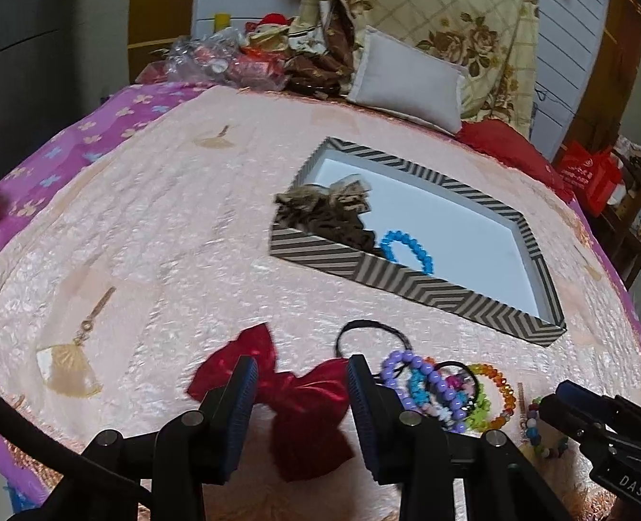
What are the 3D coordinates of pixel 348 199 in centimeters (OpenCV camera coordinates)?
(3.0, -6.5, 30.7)

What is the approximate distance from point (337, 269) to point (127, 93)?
701 mm

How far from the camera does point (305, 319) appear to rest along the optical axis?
226 millimetres

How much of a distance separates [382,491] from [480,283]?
0.247 meters

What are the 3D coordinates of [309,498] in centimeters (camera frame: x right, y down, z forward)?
(-0.5, 14.1, 13.3)

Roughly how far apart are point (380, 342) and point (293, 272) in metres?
0.097

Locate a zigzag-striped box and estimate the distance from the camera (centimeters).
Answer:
(403, 280), 24.5 centimeters

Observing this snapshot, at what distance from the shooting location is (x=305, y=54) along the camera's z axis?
2.615 feet

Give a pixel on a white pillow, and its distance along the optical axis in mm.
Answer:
(407, 79), 847 mm

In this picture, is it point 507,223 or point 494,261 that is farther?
point 507,223

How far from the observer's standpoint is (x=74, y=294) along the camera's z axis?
190 millimetres

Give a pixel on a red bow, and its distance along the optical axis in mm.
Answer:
[303, 397], 154 mm

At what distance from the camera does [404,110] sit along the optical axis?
860 millimetres

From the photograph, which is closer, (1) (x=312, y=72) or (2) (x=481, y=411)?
(2) (x=481, y=411)

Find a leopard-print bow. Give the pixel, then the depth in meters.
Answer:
(331, 208), 0.278 meters

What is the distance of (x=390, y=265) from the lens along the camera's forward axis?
0.773 feet

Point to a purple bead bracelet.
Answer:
(417, 373)

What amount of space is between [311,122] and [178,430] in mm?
574

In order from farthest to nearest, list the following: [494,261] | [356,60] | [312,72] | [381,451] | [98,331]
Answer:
[356,60] → [312,72] → [494,261] → [98,331] → [381,451]

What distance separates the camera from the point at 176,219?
0.278 meters

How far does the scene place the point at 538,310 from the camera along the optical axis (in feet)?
0.950

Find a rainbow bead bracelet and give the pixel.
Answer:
[500,388]

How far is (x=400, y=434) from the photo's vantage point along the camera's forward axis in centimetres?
6.8
